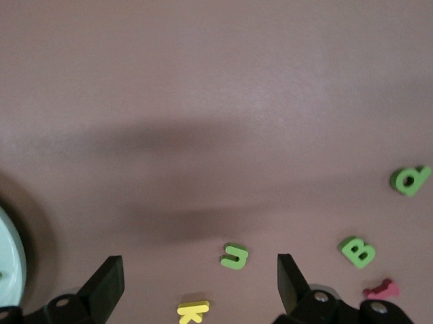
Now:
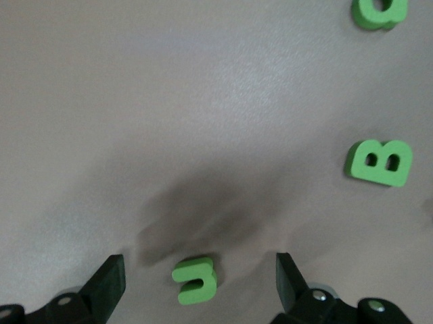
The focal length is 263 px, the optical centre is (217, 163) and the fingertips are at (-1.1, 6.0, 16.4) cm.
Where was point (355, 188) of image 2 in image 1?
[337, 256]
